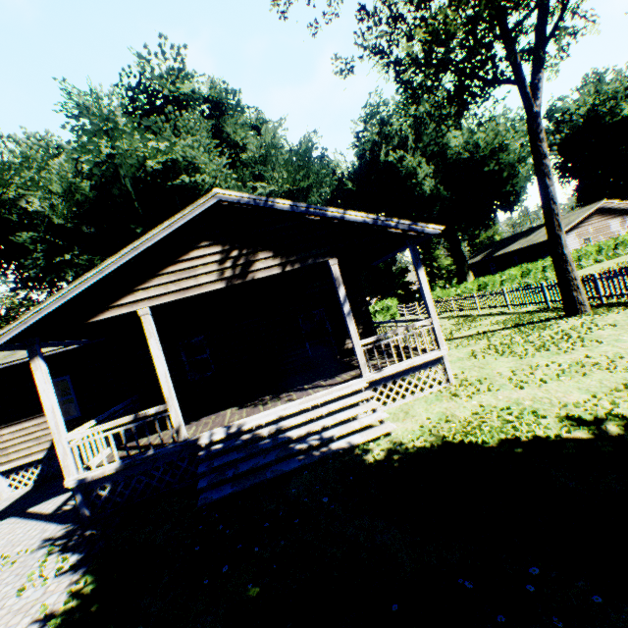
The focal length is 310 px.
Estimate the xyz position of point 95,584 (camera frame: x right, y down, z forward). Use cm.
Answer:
(-353, 438, 508)

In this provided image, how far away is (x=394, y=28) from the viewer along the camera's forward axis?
36.0 ft

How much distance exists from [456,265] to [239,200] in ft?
137

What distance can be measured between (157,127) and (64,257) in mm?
9571

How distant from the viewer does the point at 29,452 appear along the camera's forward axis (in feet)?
37.2

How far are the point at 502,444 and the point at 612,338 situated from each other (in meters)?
6.75

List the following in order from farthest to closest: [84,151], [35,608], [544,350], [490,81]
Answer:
[84,151] → [490,81] → [544,350] → [35,608]

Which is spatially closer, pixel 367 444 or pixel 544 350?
pixel 367 444

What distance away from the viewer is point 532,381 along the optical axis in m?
7.87

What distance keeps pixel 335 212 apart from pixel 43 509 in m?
11.7

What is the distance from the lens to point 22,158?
24.2m

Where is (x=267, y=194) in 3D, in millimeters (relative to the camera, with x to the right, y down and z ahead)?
(-4008, -10252, 27000)

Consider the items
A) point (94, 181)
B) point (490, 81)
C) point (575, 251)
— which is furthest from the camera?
point (575, 251)

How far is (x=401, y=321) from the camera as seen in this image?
36.7ft

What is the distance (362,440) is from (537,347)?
24.0ft

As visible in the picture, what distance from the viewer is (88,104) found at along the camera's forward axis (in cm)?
2219

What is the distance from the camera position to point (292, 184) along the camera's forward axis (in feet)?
90.6

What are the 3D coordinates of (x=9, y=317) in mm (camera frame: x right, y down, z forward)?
(-53155, 599, 54781)

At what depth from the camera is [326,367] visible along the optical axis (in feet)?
40.5

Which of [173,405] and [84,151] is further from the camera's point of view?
[84,151]

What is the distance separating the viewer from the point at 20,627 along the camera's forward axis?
15.1 ft

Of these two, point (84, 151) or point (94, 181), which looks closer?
point (84, 151)

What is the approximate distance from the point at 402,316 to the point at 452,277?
119 feet
